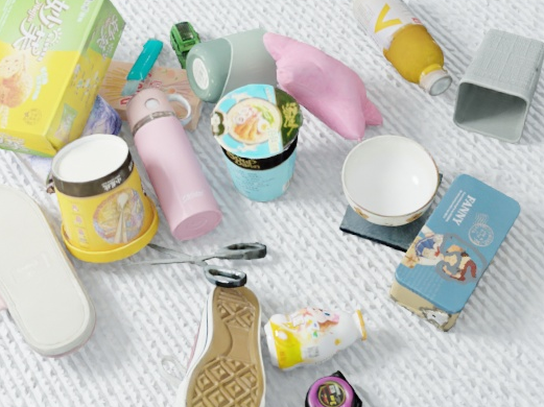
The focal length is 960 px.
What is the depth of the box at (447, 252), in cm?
110.3
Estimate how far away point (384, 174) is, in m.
1.111
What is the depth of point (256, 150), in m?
1.120
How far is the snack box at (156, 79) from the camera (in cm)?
130.4
